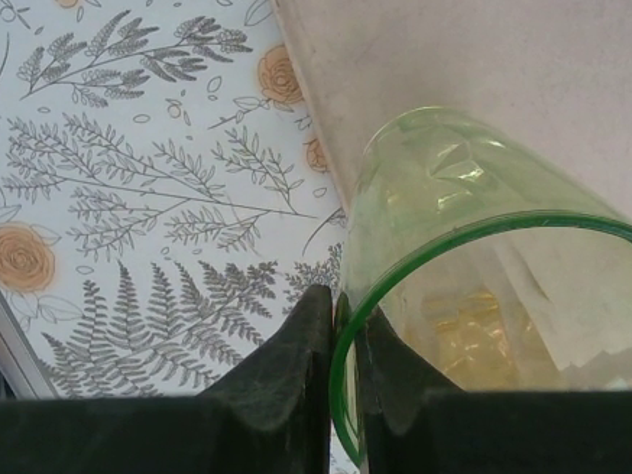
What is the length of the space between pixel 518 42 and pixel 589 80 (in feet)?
0.120

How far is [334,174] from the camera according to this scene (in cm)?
27.1

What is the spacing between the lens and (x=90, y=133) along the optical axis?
27.7 cm

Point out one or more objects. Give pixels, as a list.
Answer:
- tumbler [531, 301]

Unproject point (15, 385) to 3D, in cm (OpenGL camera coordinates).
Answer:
(-20.7, -10.2, -39.8)

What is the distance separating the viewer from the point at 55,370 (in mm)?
332

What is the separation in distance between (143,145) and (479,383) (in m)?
0.195

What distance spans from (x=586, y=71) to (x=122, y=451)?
26.3cm

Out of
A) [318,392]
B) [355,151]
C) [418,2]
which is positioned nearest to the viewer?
[318,392]

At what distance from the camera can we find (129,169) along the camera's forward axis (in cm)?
28.2

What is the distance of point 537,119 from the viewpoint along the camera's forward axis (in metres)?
0.254

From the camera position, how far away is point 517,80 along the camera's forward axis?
0.814 feet

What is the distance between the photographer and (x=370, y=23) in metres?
0.244

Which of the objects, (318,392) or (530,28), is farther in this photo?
(530,28)

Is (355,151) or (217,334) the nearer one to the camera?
(355,151)

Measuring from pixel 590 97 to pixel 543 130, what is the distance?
25 mm

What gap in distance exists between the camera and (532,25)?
9.42 inches

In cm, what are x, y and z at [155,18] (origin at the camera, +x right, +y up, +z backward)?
(-7.2, 9.8, -25.4)
